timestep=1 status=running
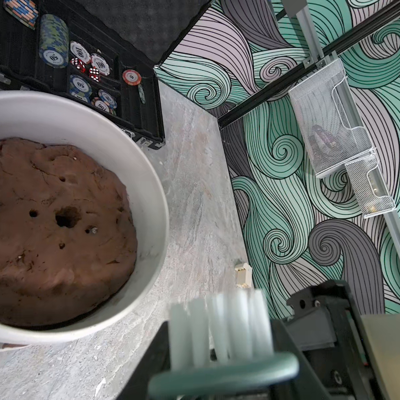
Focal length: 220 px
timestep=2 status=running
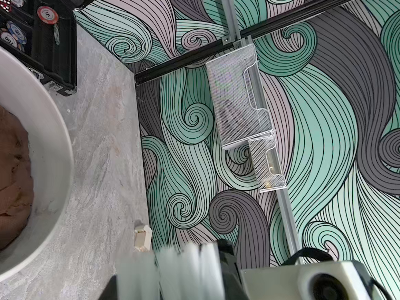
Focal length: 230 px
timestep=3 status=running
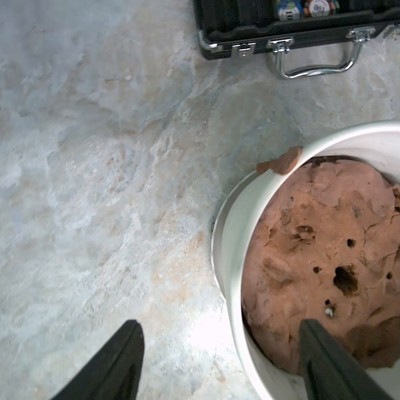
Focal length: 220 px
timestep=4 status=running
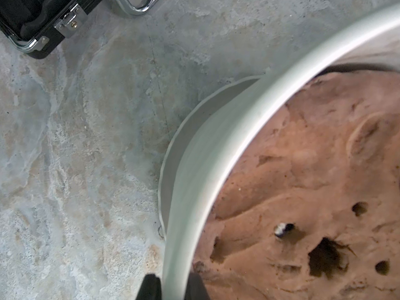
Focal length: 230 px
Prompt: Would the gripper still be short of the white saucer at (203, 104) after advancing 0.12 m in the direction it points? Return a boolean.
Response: True

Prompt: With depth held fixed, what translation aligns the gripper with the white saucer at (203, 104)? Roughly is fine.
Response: Right by 0.03 m, then up by 0.02 m

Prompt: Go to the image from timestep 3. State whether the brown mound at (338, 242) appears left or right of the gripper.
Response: Right

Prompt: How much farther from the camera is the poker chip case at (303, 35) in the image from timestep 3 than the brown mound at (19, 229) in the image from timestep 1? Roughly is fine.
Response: 0.07 m

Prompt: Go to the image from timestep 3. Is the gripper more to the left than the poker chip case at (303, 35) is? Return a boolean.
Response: True

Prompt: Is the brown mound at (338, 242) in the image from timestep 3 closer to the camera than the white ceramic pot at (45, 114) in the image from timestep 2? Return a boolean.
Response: True

